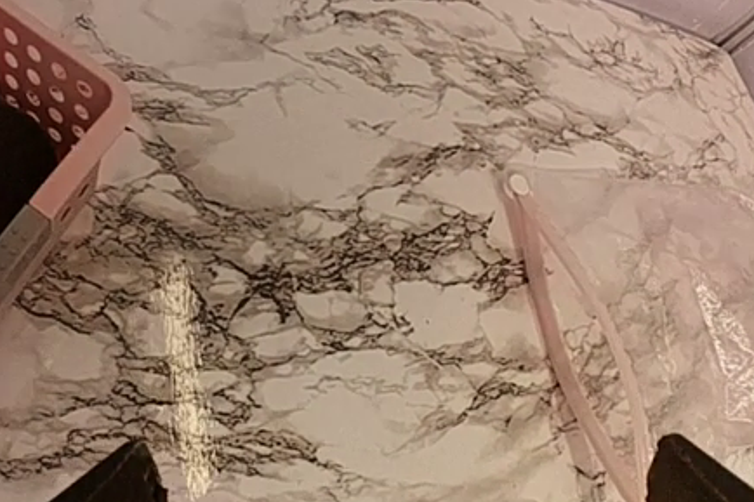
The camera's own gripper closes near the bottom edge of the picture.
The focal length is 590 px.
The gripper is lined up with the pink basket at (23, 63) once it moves 16.7cm to the left and 4.0cm up.
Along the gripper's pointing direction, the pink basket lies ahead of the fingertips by 15.7cm.
